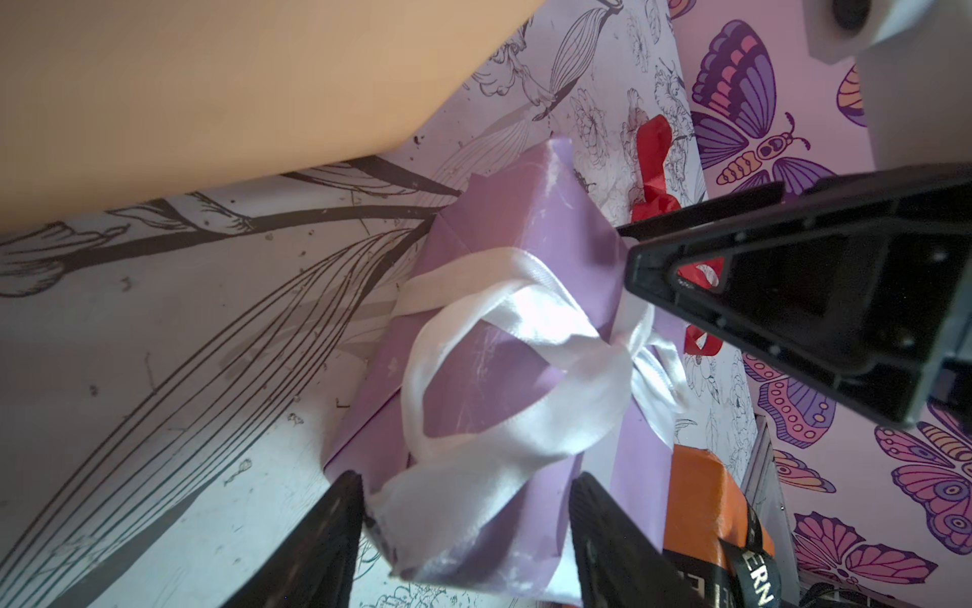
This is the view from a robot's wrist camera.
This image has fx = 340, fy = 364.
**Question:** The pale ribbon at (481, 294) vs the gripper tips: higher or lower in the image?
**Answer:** higher

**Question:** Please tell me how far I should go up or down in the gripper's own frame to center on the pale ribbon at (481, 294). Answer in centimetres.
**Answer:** 4.4 up

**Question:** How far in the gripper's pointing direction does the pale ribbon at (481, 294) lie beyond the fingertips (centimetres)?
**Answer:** 2.7

